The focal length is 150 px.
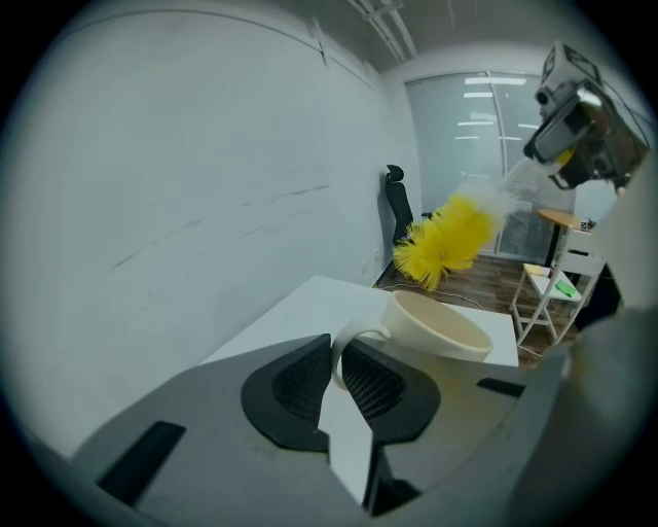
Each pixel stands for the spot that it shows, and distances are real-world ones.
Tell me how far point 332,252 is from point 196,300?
29.55 inches

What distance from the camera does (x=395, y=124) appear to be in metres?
1.594

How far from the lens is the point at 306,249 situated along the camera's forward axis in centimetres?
81.2

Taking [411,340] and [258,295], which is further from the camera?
[258,295]

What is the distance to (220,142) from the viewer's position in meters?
0.403

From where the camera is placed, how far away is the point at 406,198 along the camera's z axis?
5.355ft

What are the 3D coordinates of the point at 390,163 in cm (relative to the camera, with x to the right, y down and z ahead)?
(67.7, -116.1, 159.5)

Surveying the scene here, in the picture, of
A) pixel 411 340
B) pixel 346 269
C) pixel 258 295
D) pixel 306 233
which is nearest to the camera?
pixel 411 340

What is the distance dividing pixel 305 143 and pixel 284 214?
0.410 m

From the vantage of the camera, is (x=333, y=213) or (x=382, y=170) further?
(x=382, y=170)

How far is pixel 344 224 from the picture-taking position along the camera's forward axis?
1.050m

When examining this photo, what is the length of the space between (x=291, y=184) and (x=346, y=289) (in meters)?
0.548

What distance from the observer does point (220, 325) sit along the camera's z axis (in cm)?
49.9

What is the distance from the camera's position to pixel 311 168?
2.461 feet

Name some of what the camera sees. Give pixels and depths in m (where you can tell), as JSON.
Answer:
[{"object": "cup", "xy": [441, 325]}, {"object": "bristles", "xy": [443, 240], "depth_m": 0.122}]

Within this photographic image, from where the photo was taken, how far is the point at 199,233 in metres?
0.420

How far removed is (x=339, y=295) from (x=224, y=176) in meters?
0.573

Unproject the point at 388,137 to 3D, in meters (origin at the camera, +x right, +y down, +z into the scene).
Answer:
(0.658, -1.477, 1.502)
